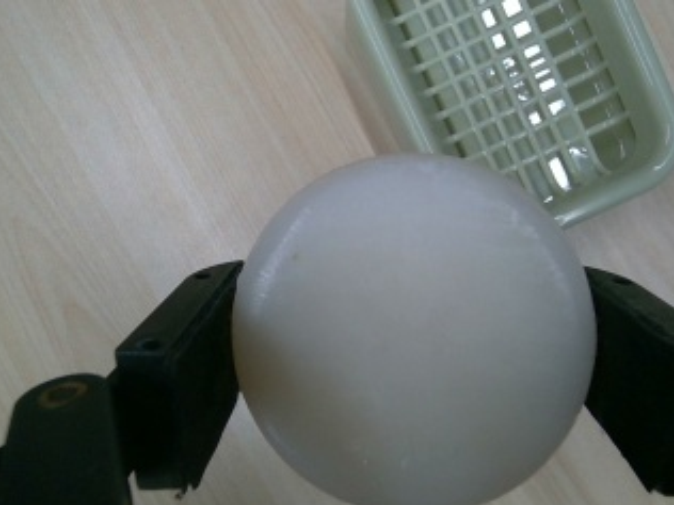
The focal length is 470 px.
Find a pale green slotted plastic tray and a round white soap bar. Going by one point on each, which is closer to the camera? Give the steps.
Pale green slotted plastic tray: at (519, 86), depth ~ 17.2 cm
Round white soap bar: at (412, 314), depth ~ 7.6 cm
Comparison: 7.6 < 17.2
Closer: round white soap bar
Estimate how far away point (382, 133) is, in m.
0.19
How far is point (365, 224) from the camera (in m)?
0.08
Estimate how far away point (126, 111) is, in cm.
19.6
